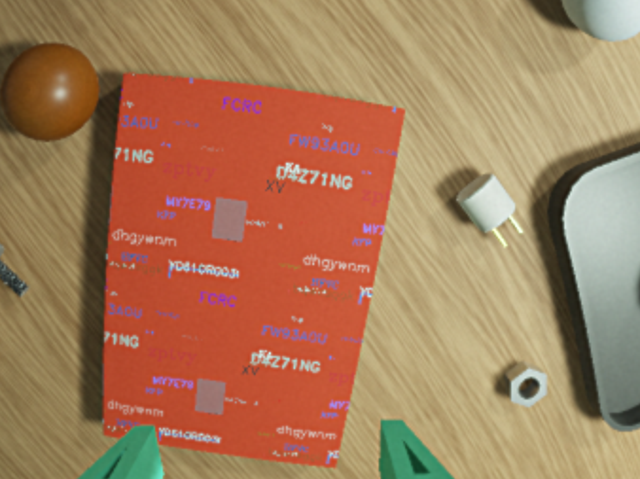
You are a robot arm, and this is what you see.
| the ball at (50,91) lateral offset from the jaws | 12.1 cm left. |
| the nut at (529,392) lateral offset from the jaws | 16.3 cm right. |
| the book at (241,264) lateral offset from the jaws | 2.7 cm left. |
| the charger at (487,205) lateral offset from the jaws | 11.2 cm right. |
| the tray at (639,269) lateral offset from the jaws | 23.7 cm right. |
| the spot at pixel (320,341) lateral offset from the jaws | 1.8 cm right. |
